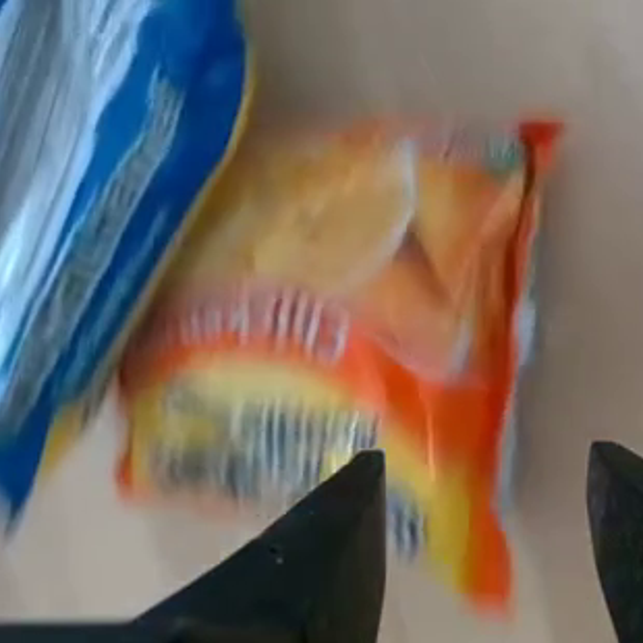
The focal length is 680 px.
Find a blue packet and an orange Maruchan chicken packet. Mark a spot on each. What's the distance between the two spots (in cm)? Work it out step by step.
Blue packet: at (113, 92), depth ≈ 14.2 cm
Orange Maruchan chicken packet: at (328, 343), depth ≈ 15.2 cm
Difference across the image ≈ 6.9 cm
Depth difference = 15.2 - 14.2 = 1.0 cm
Straight-line distance = √(difference across the image² + depth difference²) = √(6.9² + 1.0²) = 7.0 cm
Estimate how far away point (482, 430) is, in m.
0.154
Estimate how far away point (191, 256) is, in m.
0.162
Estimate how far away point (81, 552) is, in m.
0.288
